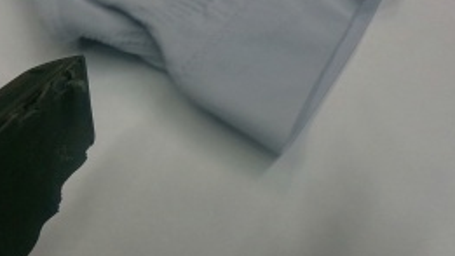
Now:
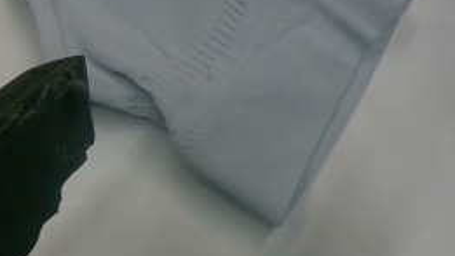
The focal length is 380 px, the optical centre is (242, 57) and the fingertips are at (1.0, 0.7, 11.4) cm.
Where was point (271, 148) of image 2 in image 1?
[270, 82]
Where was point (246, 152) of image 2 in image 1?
[245, 83]
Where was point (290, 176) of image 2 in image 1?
[290, 108]
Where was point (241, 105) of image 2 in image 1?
[239, 41]
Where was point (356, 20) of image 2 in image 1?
out of view
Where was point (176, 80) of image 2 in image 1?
[173, 16]
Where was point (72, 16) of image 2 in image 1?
out of view
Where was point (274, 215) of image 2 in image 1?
[274, 144]
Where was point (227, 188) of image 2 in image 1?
[226, 116]
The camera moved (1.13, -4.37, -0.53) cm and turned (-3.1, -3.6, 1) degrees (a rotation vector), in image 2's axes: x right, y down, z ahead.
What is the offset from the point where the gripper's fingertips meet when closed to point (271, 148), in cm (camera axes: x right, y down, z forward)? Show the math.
In image 1: (270, 82)
Lens distortion: small
Without the rotation = (270, 82) rotated by (3.1, 3.6, -1) degrees = (294, 61)
Parallax in y = 61 - 148 = -87 px
Pixels from centre = 61 - 57 = 4 px
Depth = (focal length * move down - pixels from centre * move ahead) / parallax = (380 * (-4.37) - 4 * (-0.53)) / (-87) = (-1660.6 - (-2.12)) / (-87) = -1658.48 / (-87) = 19.1 cm
Right of the camera = (x - centre x) * depth / focal length = (271 - 242) * 19.1 / 380 = 1.5 cm
Down from the camera = (y - centre y) * depth / focal length = (148 - 57) * 19.1 / 380 = 4.6 cm
From the fingertips = (right, down, depth) - fingertips = (1.5, 4.6, 19.1) - (1.0, 0.7, 11.4) = (0.5, 3.9, 7.7) cm
Would the fingertips close on that exact spot? no
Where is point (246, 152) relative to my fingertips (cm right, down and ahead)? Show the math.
In image 1: (245, 83)
Lens distortion: small
Without the rotation = (245, 83) rotated by (3.1, 3.6, -1) degrees = (269, 62)
Parallax in y = 62 - 152 = -90 px
Pixels from centre = 62 - 57 = 5 px
Depth = (focal length * move down - pixels from centre * move ahead) / parallax = (380 * (-4.37) - 5 * (-0.53)) / (-90) = (-1660.6 - (-2.65)) / (-90) = -1657.95 / (-90) = 18.4 cm
Right of the camera = (x - centre x) * depth / focal length = (246 - 242) * 18.4 / 380 = 0.2 cm
Down from the camera = (y - centre y) * depth / focal length = (152 - 57) * 18.4 / 380 = 4.6 cm
From the fingertips = (right, down, depth) - fingertips = (0.2, 4.6, 18.4) - (1.0, 0.7, 11.4) = (-0.8, 3.9, 7.0) cm
Would the fingertips close on that exact spot? no
